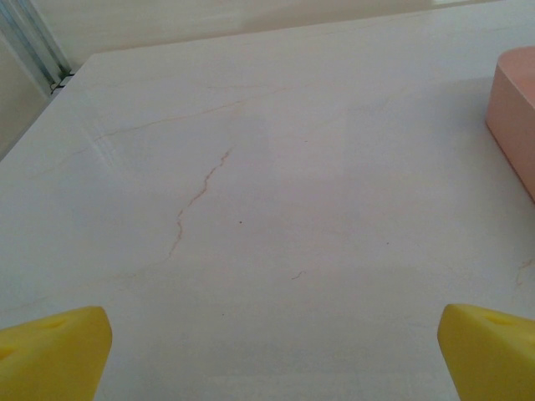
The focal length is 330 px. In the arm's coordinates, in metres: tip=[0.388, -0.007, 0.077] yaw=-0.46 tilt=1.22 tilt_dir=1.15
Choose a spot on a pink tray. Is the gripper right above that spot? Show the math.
Pink tray: pixel (512, 106)
Going straight down, the gripper lands at: (290, 384)
Error right in the picture ≈ 0.139 m
Error up in the picture ≈ 0.130 m
Picture right, in the arm's axes = (cos(yaw), sin(yaw)) = (cos(-0.46), sin(-0.46)) = (0.896, -0.444)
Picture up, in the arm's axes = (-sin(yaw), cos(yaw)) = (0.444, 0.896)
Move = error right × picture right + error up × picture up = 0.139 × (0.896, -0.444) + 0.130 × (0.444, 0.896) = (0.182, 0.055) m
New position = tip + move = (0.388, -0.007) + (0.182, 0.055) = (0.570, 0.048) m
Length of the move = √(0.182² + 0.055²) = 0.190 m
Lined up (within 0.02 m)? 0.190 ≥ 0.02, so no
